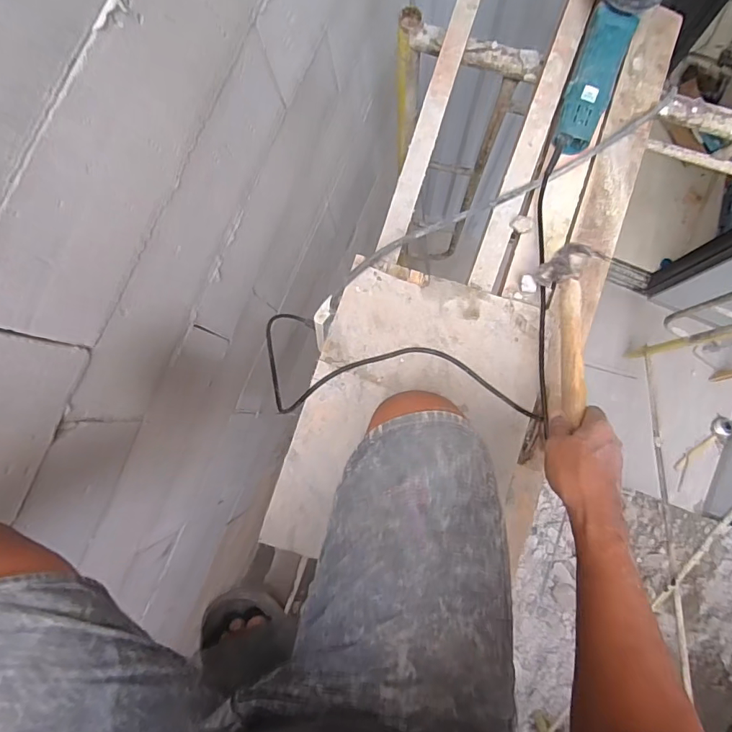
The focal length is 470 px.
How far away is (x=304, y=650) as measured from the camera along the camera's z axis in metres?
0.447

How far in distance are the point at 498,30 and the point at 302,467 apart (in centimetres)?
124.3

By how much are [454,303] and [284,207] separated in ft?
1.712

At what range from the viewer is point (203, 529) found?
4.494ft

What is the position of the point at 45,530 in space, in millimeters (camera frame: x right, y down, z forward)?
(-438, 228, 684)

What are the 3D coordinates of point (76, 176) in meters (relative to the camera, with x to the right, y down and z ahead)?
(-0.292, -0.192, 0.503)

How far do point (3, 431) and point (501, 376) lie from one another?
23.70 inches

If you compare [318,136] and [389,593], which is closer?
[389,593]

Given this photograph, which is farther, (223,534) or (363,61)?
(223,534)

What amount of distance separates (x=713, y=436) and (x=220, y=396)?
242.0cm

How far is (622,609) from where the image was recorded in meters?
0.372

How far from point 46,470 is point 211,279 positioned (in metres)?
0.382

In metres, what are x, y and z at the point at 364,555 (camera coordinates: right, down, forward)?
(0.000, 0.177, 0.436)

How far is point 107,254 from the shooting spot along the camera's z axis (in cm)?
58.8

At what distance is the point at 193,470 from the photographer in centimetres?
112.2

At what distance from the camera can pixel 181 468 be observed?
1.049 meters

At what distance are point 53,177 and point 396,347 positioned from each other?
0.424 m

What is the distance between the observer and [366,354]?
2.214 feet

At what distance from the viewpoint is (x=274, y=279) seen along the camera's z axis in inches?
44.94

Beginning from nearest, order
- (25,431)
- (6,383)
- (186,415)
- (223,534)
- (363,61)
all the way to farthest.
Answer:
(6,383)
(25,431)
(186,415)
(363,61)
(223,534)

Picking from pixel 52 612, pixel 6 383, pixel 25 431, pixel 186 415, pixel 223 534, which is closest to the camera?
pixel 52 612

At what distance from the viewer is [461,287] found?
2.213 ft

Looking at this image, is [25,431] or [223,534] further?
[223,534]
